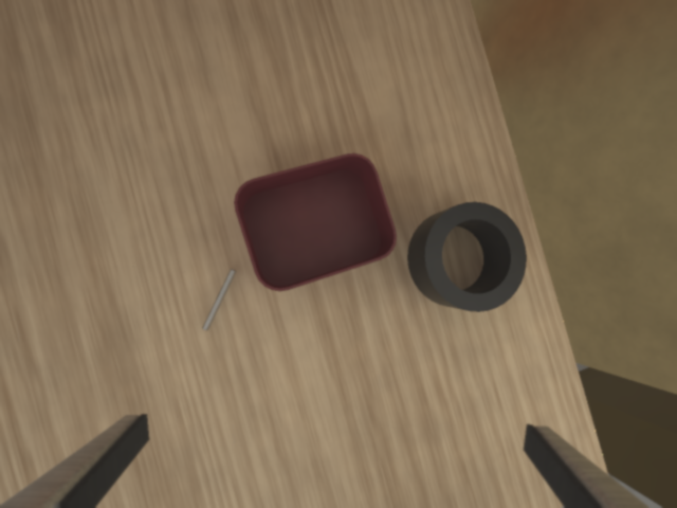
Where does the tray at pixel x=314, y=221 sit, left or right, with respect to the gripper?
Left
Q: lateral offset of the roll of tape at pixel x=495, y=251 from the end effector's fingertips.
7 inches to the right
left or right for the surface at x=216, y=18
Left
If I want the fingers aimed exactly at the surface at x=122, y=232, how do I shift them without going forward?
9 inches to the left, 1 inch up
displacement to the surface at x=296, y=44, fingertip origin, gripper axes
2 inches to the left, 9 inches up, 12 inches forward
